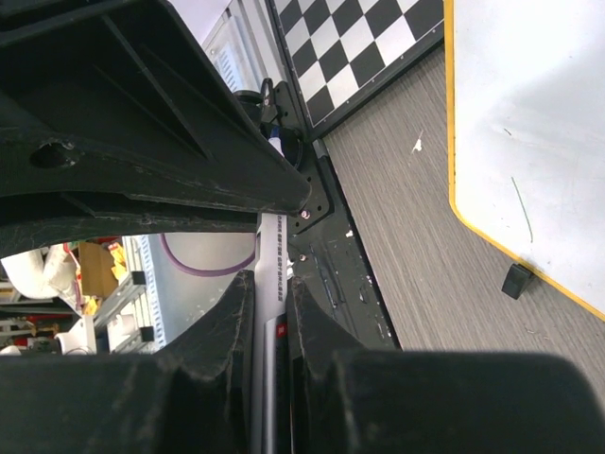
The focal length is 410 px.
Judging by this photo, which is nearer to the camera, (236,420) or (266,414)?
(236,420)

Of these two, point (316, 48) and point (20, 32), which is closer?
point (20, 32)

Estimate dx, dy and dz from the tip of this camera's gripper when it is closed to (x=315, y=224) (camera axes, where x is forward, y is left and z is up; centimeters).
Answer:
(34.3, -2.6, 2.3)

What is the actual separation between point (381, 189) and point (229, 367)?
0.384 meters

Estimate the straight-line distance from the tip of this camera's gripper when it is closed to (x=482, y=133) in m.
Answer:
0.179

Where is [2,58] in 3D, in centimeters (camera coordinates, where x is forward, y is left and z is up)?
(8.1, 6.2, 3.5)

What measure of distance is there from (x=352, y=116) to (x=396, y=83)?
6.1 centimetres

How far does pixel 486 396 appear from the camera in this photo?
33 mm

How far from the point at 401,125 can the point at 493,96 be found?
7.65 inches

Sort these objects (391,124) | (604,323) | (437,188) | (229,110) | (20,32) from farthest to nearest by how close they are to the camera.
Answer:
(391,124)
(437,188)
(604,323)
(229,110)
(20,32)

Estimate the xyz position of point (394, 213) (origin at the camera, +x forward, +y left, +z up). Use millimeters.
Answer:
(418, -92, 14)

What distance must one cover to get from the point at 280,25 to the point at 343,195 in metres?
0.249

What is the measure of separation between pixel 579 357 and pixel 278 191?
0.291 m

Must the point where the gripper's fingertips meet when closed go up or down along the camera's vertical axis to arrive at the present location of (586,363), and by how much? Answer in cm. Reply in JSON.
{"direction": "down", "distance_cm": 7.8}

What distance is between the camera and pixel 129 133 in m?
0.105

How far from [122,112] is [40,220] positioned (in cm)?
3.6

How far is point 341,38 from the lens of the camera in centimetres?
45.4

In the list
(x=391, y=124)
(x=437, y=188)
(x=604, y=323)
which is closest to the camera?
(x=604, y=323)

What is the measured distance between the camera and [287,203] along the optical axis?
13.4 cm

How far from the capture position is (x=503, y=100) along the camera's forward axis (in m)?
0.226

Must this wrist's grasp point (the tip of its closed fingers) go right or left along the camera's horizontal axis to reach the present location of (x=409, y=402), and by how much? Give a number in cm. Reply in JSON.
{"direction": "right", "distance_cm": 2.0}

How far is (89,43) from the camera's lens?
0.334 feet

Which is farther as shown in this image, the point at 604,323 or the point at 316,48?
the point at 316,48

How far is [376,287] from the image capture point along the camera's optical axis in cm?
43.1

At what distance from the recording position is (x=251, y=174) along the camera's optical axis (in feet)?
0.410

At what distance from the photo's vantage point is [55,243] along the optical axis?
0.113m

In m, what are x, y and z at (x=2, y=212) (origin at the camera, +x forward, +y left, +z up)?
(0.096, 0.074, 0.004)
